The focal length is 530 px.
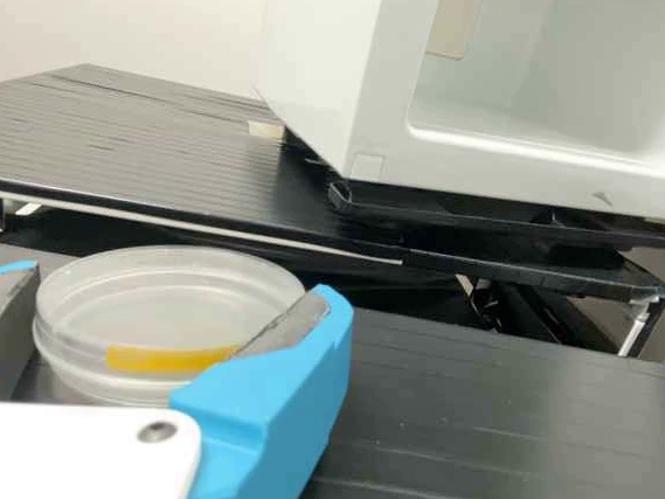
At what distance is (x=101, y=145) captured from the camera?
1.367 ft

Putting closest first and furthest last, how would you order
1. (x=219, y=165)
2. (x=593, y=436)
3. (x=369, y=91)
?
(x=593, y=436) → (x=369, y=91) → (x=219, y=165)

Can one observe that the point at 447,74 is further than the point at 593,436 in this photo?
Yes

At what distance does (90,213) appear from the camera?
0.34 meters

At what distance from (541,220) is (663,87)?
0.17 meters

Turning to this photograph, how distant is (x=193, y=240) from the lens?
352mm

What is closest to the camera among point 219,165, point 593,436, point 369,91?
point 593,436

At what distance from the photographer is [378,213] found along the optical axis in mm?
322

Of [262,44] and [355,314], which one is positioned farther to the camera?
[262,44]

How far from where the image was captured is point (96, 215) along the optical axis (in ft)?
1.14

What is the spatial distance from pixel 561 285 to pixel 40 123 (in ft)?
1.41

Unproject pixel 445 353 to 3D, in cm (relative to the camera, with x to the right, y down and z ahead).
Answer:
(5.0, 4.6, 23.4)

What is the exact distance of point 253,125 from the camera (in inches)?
23.88

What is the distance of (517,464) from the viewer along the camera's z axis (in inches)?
7.10

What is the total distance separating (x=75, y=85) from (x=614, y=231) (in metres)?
0.57

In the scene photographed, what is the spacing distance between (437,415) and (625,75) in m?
0.39

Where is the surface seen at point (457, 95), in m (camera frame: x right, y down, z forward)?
(0.139, -0.171, 0.588)

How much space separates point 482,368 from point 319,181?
259 millimetres

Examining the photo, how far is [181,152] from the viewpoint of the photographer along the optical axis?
17.55 inches

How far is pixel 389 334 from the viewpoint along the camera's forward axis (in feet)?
0.79

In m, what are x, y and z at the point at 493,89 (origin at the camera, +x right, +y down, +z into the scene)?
(0.179, -0.178, 0.590)

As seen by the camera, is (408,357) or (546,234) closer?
(408,357)

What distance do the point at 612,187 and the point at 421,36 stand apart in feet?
0.59
